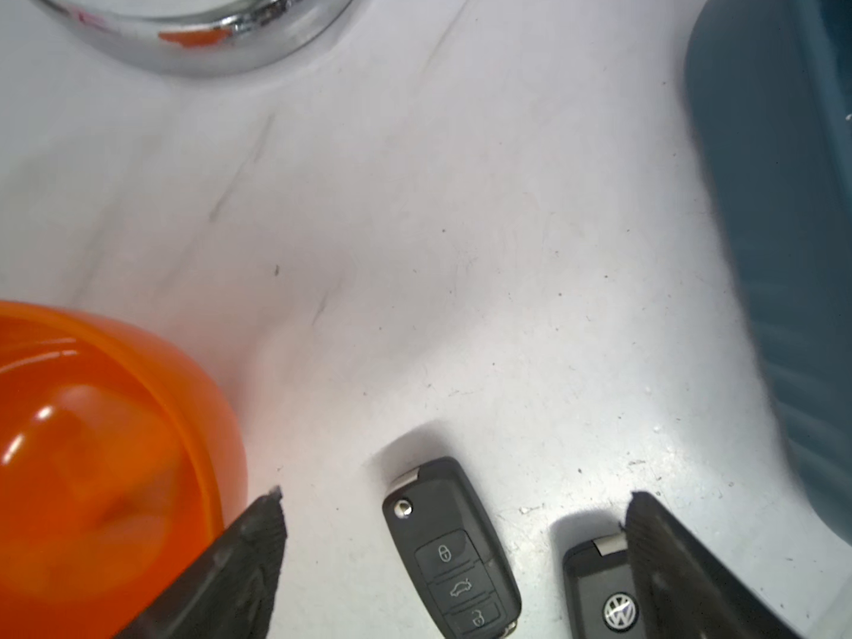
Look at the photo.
In the camera picture, the vertical way to aim at the car key at pixel (450, 550) is down.
In this image, the orange bowl at pixel (11, 420) sits on the gripper's left.
The car key at pixel (450, 550) sits 15 cm from the camera.
The estimated depth of the orange bowl at pixel (11, 420) from the camera is 13 cm.
